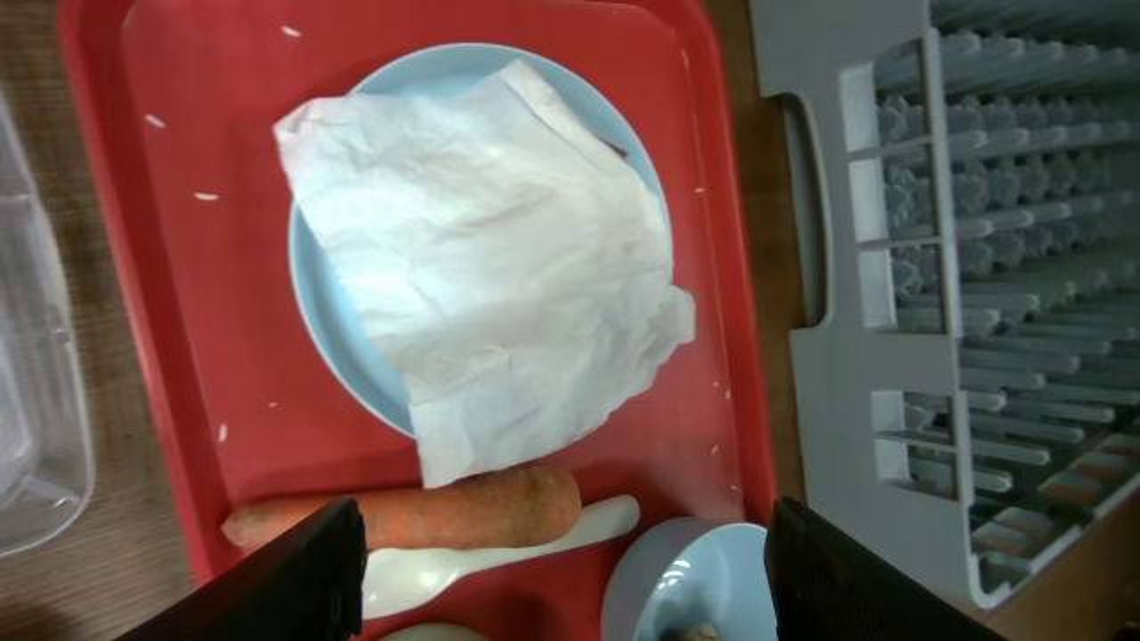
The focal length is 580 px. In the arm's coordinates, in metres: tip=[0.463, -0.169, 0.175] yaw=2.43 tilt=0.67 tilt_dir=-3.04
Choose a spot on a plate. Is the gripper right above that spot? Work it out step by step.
Plate: at (440, 70)
Going straight down, the gripper lands at: (381, 408)
Error right in the picture ≈ 0.022 m
Error up in the picture ≈ 0.140 m
Picture right, in the arm's axes = (cos(yaw), sin(yaw)) = (cos(2.43), sin(2.43)) = (-0.757, 0.653)
Picture up, in the arm's axes = (-sin(yaw), cos(yaw)) = (-0.653, -0.757)
Move = error right · picture right + error up · picture up = 0.022 · (-0.757, 0.653) + 0.140 · (-0.653, -0.757) = (-0.108, -0.092) m
Goal = tip + move = (0.463, -0.169) + (-0.108, -0.092) = (0.355, -0.261) m
Distance to move = √((-0.108)² + (-0.092)²) = 0.142 m
Lined up (within 0.02 m)? 0.142 ≥ 0.02, so no
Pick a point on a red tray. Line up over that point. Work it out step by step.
Red tray: at (207, 64)
Going straight down, the gripper lands at: (381, 408)
Error right in the picture ≈ -0.064 m
Error up in the picture ≈ 0.132 m
Picture right, in the arm's axes = (cos(yaw), sin(yaw)) = (cos(2.43), sin(2.43)) = (-0.757, 0.653)
Picture up, in the arm's axes = (-sin(yaw), cos(yaw)) = (-0.653, -0.757)
Move = error right · picture right + error up · picture up = -0.064 · (-0.757, 0.653) + 0.132 · (-0.653, -0.757) = (-0.038, -0.142) m
Goal = tip + move = (0.463, -0.169) + (-0.038, -0.142) = (0.425, -0.311) m
Distance to move = √((-0.038)² + (-0.142)²) = 0.147 m
Lined up already (within 0.02 m)? 0.147 ≥ 0.02, so no
